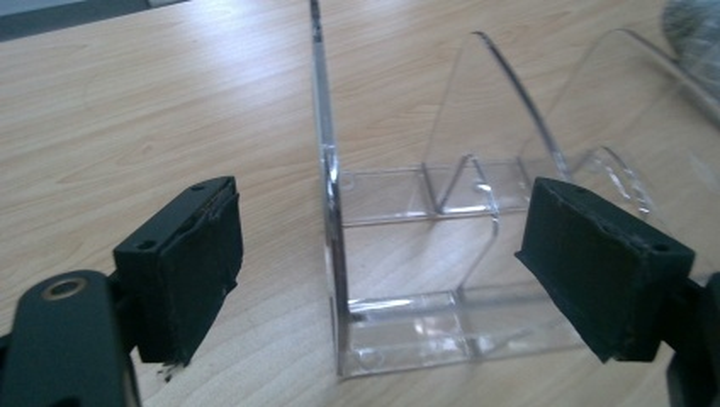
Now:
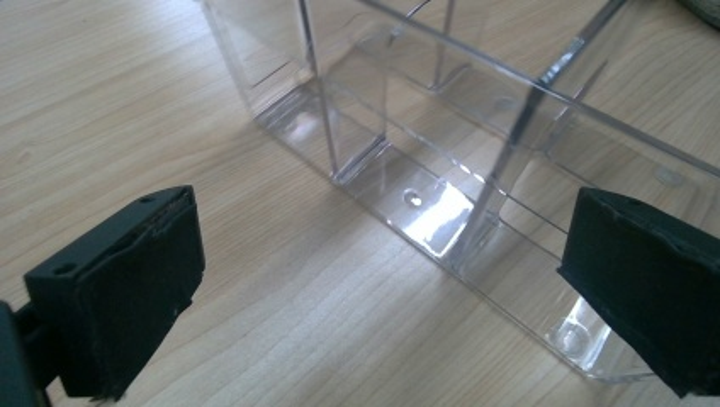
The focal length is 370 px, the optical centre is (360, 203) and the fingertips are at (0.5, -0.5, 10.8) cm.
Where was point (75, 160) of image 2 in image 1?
[188, 157]
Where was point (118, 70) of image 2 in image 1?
[221, 87]
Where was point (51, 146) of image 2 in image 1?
[169, 143]
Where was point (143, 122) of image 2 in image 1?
[243, 134]
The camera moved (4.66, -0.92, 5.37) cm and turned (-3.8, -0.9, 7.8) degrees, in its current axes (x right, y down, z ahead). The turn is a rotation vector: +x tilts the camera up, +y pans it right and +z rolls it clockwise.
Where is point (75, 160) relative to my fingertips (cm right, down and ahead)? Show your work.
Same point in image 1: (188, 157)
Lens distortion: small
Without the rotation = (188, 157) rotated by (3.8, 0.9, -7.8) degrees = (187, 156)
Shift in x = 187 - 75 = 112 px
Pixels from centre = 187 - 360 = -173 px
Depth = (focal length × move right - pixels from centre × move ahead) / shift = (370 × 4.66 - (-173) × 5.37) / 112 = (1724.2 - (-929.01)) / 112 = 2653.21 / 112 = 23.7 cm
Right of the camera ≈ -18.4 cm
Down from the camera ≈ -2.8 cm
From the fingertips = (right, down, depth) - fingertips = (-18.4, -2.8, 23.7) - (0.5, -0.5, 10.8) = (-18.9, -2.3, 12.9) cm
Between the fingers? no
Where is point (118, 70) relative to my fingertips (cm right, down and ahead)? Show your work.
Same point in image 1: (221, 87)
Lens distortion: small
Without the rotation = (221, 87) rotated by (3.8, 0.9, -7.8) degrees = (208, 80)
Shift in x = 208 - 118 = 90 px
Pixels from centre = 208 - 360 = -152 px
Depth = (focal length × move right - pixels from centre × move ahead) / shift = (370 × 4.66 - (-152) × 5.37) / 90 = (1724.2 - (-816.24)) / 90 = 2540.44 / 90 = 28.2 cm
Right of the camera ≈ -18.7 cm
Down from the camera ≈ -10.3 cm
From the fingertips = (right, down, depth) - fingertips = (-18.7, -10.3, 28.2) - (0.5, -0.5, 10.8) = (-19.2, -9.8, 17.4) cm
Between the fingers? no
